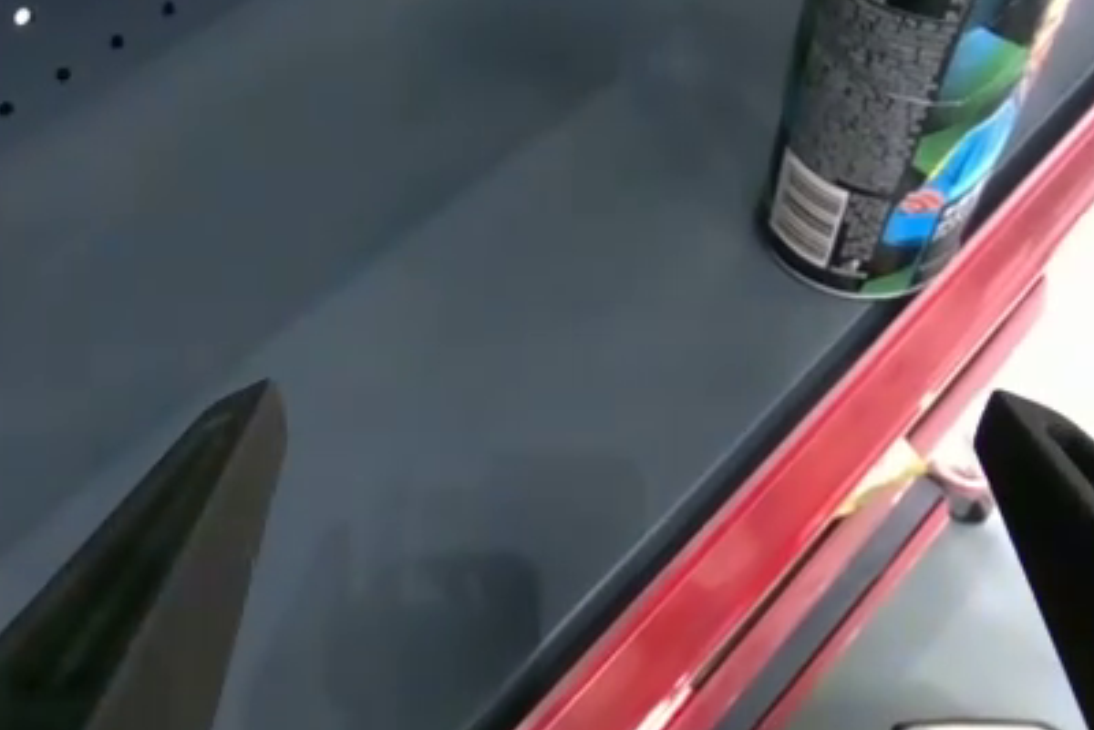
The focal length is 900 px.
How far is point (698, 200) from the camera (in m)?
0.316
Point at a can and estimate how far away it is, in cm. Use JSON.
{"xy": [928, 31], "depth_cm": 21.4}
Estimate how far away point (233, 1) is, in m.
0.379
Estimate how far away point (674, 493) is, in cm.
26.1
